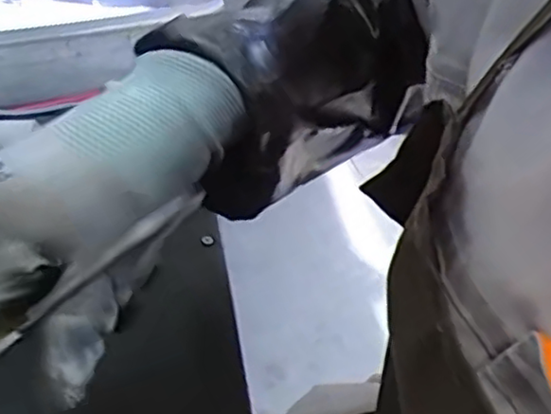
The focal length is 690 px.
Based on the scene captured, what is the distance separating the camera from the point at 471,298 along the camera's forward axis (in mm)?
185

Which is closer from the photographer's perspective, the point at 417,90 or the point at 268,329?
the point at 417,90

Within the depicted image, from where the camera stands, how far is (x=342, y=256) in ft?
4.395

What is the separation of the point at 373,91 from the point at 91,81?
0.256 meters

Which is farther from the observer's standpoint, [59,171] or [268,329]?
[268,329]

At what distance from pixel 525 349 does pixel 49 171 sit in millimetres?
172

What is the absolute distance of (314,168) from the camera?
0.391 metres

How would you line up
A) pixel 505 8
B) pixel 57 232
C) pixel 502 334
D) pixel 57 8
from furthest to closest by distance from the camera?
pixel 57 8 → pixel 57 232 → pixel 505 8 → pixel 502 334

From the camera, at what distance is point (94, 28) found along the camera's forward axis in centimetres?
49.6

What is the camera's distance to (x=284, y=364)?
4.131 ft

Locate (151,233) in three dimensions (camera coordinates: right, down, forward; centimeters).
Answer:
(-4.5, 1.0, 25.2)

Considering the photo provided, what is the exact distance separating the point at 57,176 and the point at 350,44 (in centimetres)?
16.2

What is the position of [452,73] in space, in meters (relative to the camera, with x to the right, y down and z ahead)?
(0.069, -0.052, 0.271)

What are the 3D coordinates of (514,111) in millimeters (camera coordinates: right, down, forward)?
(67, -27, 197)

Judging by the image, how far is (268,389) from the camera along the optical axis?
1.207 meters

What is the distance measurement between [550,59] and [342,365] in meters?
1.189

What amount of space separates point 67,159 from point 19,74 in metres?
0.280

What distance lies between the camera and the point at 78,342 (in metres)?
0.244

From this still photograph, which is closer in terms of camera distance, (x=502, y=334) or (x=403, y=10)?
(x=502, y=334)

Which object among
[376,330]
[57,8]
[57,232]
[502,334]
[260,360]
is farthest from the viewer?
[376,330]

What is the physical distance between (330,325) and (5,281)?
1.115 metres

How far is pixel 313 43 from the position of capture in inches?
12.67

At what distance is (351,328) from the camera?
1351 millimetres
